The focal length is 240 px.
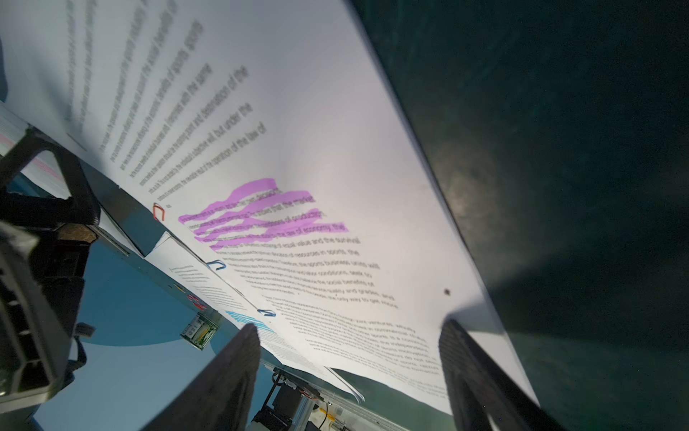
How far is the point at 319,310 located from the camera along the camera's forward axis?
0.507 feet

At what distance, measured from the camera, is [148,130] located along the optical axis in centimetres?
9.7

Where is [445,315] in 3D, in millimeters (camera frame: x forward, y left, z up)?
(89, -37, -39)

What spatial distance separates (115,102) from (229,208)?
0.056m

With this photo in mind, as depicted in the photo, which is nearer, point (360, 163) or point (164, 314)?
point (360, 163)

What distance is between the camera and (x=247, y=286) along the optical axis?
0.204m

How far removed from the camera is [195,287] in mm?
358

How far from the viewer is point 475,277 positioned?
0.225 ft

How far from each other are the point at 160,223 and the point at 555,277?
248 millimetres

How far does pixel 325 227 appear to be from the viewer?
3.45 inches

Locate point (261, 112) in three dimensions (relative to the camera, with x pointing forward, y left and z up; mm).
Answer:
(62, 22, 21)

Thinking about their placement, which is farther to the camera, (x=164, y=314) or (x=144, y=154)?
(x=164, y=314)

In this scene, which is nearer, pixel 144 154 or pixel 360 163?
pixel 360 163

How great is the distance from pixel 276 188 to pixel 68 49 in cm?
8.7

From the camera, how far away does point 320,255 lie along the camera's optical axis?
104 millimetres

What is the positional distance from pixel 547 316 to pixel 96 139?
0.212 m

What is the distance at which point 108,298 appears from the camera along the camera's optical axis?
696 millimetres
